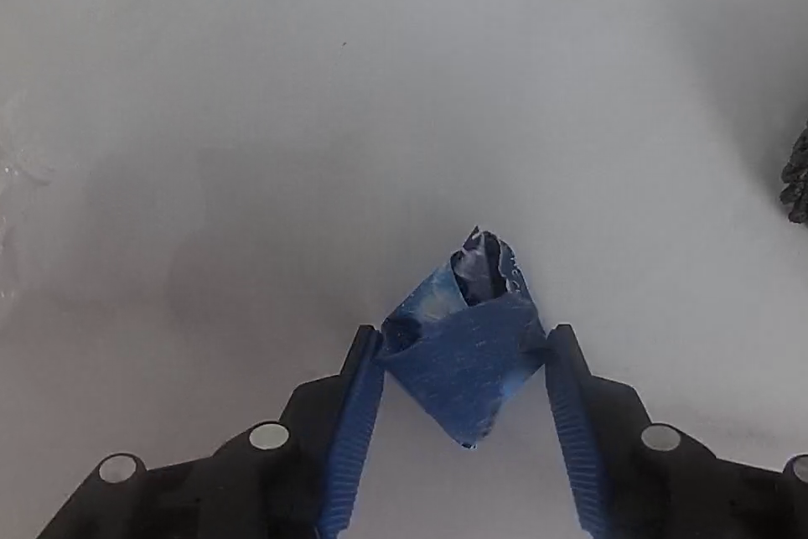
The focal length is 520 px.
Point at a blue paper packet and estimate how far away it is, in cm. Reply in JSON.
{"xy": [466, 334], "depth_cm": 11.2}
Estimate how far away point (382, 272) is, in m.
0.136
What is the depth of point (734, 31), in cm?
15.7
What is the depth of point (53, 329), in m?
0.135
